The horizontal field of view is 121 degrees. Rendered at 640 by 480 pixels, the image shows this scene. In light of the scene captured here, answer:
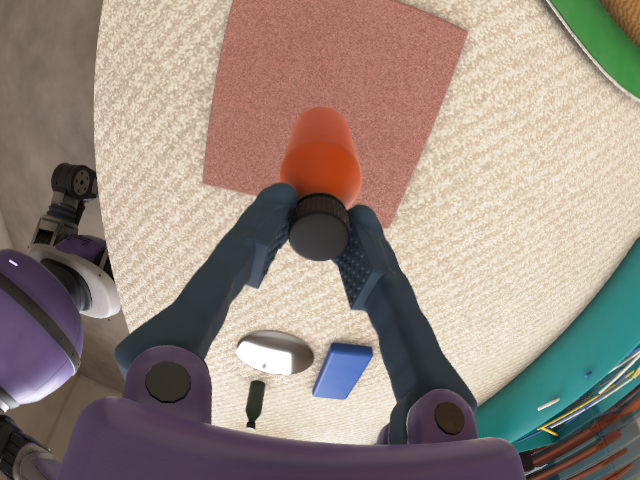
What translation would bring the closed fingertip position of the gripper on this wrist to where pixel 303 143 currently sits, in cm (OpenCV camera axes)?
(-0.6, -4.0, 0.9)

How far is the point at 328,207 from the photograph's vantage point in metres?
0.111

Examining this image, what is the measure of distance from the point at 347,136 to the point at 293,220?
83mm

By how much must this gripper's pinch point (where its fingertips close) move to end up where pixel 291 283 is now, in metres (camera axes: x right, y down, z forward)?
(-0.045, 0.080, 0.362)

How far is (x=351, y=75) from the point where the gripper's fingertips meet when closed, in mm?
248

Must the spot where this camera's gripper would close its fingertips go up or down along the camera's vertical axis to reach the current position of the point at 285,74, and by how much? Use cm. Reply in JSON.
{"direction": "up", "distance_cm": 17.9}

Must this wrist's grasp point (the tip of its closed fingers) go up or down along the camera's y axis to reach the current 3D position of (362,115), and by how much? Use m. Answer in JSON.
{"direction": "up", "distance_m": 0.138}

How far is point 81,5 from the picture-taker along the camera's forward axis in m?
0.691

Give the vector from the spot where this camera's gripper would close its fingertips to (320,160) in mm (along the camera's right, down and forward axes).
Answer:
(2, -29, 1)

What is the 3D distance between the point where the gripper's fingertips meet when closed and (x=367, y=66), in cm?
25.3

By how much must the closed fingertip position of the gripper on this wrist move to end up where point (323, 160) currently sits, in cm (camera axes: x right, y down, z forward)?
(0.4, -2.9, 0.1)

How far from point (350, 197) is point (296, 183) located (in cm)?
2.7

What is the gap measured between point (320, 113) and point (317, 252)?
0.382 ft

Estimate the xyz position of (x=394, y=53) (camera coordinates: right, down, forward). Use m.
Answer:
(0.083, -0.208, 0.287)

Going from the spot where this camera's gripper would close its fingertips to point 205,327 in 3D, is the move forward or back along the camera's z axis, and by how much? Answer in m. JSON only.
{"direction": "back", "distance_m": 0.068}

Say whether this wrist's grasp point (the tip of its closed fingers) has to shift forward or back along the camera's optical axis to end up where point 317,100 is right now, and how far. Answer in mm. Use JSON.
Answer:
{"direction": "forward", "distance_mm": 188}

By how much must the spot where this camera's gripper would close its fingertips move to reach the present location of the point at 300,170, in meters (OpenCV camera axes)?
(-0.007, -0.024, 0.001)

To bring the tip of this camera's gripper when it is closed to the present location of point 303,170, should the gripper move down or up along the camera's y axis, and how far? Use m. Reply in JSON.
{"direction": "up", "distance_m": 0.024}

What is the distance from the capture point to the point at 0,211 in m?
1.262

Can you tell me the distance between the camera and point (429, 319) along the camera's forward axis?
21.45 inches
